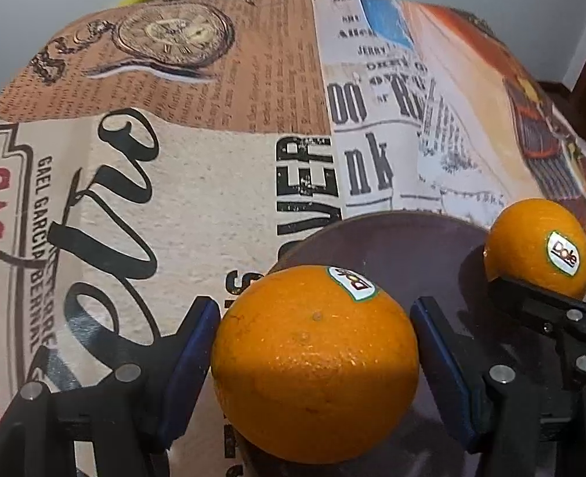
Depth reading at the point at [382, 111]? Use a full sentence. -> The image puts the point at [382, 111] at a depth of 27.4 centimetres.
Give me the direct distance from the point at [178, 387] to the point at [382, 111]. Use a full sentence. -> Measured point to point, the point at [178, 387] and the point at [382, 111] are 26.1 centimetres apart.
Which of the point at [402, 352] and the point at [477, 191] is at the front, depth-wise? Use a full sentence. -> Between the point at [402, 352] and the point at [477, 191], the one closer to the camera is the point at [402, 352].
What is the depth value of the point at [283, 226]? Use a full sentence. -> The estimated depth of the point at [283, 226] from the camera is 21.7 centimetres.
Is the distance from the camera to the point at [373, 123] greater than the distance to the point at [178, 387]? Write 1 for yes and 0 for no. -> 1
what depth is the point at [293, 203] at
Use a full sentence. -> The point at [293, 203] sits 22.7 centimetres from the camera.
